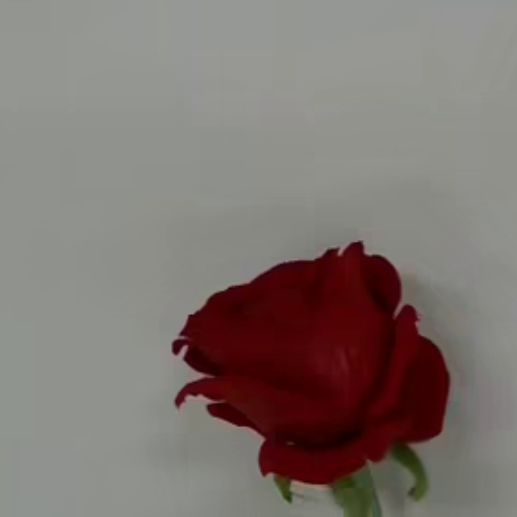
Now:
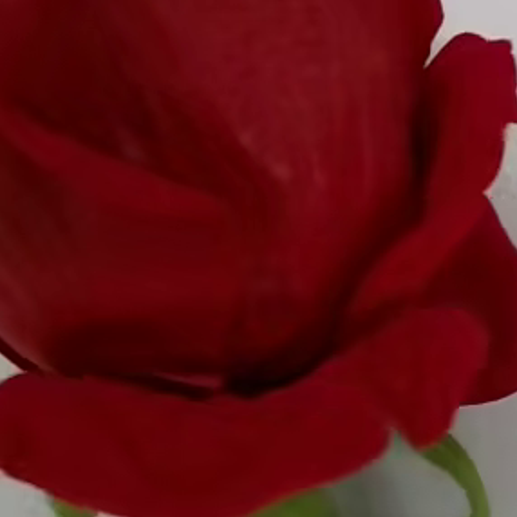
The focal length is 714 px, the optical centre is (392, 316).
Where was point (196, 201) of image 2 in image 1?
[324, 397]
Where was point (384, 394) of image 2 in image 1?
[383, 444]
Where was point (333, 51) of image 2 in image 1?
[355, 351]
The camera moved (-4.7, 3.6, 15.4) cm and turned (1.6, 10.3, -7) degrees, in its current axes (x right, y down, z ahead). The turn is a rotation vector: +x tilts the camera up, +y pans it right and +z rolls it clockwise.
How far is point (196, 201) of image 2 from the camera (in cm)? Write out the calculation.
Same point in image 1: (324, 397)
Lens distortion: small
Corrected for the turn = (324, 397) rotated by (-1.6, -10.3, 7) degrees = (179, 403)
Disparity in y = 403 − 201 = 202 px
Pixels from centre = 403 − 316 = 87 px
Depth = (focal length × move down − pixels from centre × move ahead) / disparity = (714 × 3.6 − 87 × 15.4) / 202 = (2570.4 − 1339.8) / 202 = 1230.6 / 202 = 6.1 cm
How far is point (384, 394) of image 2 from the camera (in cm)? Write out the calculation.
Same point in image 1: (383, 444)
Lens distortion: small
Corrected for the turn = (383, 444) rotated by (-1.6, -10.3, 7) degrees = (235, 457)
Disparity in x = 235 − 384 = -149 px
Pixels from centre = 235 − 392 = -157 px
Depth = (focal length × move right − pixels from centre × move ahead) / disparity = (714 × (-4.7) − (-157) × 15.4) / (-149) = (-3355.8 − (-2417.8)) / (-149) = -938 / (-149) = 6.3 cm
